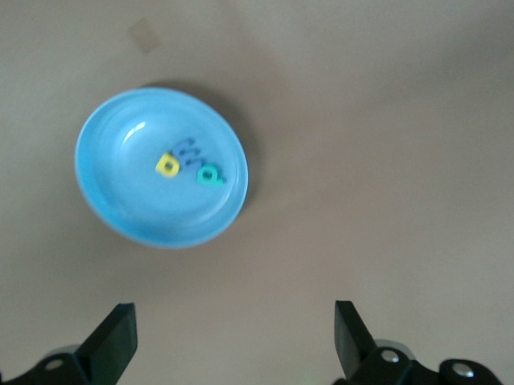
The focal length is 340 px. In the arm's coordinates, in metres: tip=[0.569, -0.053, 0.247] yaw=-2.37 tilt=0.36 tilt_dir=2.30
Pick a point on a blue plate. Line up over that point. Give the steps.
Blue plate: pixel (108, 212)
Going straight down, the gripper lands at: (251, 139)
Offset right in the image: about -0.179 m
Offset up in the image: about -0.084 m
Image right, in the arm's axes = (cos(yaw), sin(yaw)) = (cos(-2.37), sin(-2.37)) = (-0.717, -0.697)
Image up, in the arm's axes = (-sin(yaw), cos(yaw)) = (0.697, -0.717)
Move = offset right * image right + offset up * image up = -0.179 * (-0.717, -0.697) + (-0.084) * (0.697, -0.717) = (0.070, 0.185) m
New position = tip + move = (0.569, -0.053) + (0.070, 0.185) = (0.639, 0.132) m
Length of the move = sqrt(0.070^2 + 0.185^2) = 0.198 m
Lined up before the move (within 0.02 m)? 0.198 >= 0.02, so no
